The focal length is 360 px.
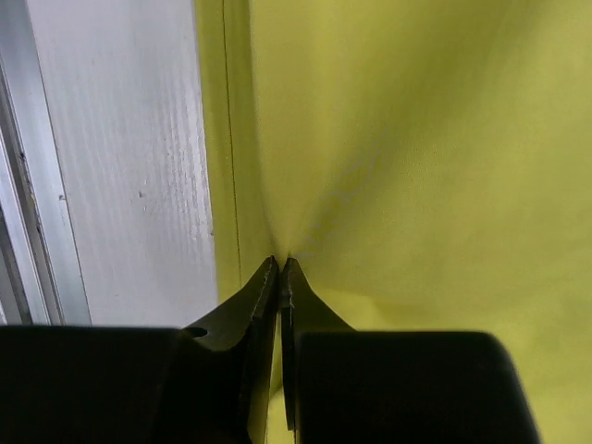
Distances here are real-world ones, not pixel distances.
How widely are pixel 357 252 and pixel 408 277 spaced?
0.095 feet

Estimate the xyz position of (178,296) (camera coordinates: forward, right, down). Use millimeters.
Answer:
(186, -60, 35)

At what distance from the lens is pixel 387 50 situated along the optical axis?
0.14 metres

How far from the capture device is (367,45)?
0.465 feet

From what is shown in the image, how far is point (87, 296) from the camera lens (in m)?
0.19

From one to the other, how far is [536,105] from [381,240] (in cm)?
8.4

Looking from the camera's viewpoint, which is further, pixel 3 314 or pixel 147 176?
pixel 3 314

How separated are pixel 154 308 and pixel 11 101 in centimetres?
11.7

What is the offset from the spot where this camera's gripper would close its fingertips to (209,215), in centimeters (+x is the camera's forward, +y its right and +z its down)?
(2.2, -3.5, -2.2)

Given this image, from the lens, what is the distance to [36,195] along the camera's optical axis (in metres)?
0.18

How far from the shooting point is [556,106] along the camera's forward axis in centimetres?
14.7

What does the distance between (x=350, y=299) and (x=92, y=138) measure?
0.466 feet

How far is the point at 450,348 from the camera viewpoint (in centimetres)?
3.4

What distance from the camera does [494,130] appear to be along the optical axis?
5.98 inches

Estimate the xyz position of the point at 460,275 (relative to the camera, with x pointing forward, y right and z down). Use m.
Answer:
(0.176, 0.080, 0.023)

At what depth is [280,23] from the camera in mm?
137

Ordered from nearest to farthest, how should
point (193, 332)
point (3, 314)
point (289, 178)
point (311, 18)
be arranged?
point (193, 332) < point (311, 18) < point (289, 178) < point (3, 314)

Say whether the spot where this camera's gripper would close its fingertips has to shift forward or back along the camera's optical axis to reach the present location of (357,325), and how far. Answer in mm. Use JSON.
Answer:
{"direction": "forward", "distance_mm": 39}

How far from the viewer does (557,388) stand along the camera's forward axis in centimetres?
19.6

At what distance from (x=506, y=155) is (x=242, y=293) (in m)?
0.13

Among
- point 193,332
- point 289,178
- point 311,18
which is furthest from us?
point 289,178

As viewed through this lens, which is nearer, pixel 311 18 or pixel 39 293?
pixel 311 18

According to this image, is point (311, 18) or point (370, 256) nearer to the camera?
point (311, 18)

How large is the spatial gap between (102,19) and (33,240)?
0.12m

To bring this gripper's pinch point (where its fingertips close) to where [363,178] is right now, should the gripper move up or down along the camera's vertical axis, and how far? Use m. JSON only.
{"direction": "up", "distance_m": 0.038}

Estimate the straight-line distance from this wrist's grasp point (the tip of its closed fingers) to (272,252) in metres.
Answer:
0.02

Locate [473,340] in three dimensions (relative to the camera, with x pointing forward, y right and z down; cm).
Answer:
(3.5, 1.7, 1.1)
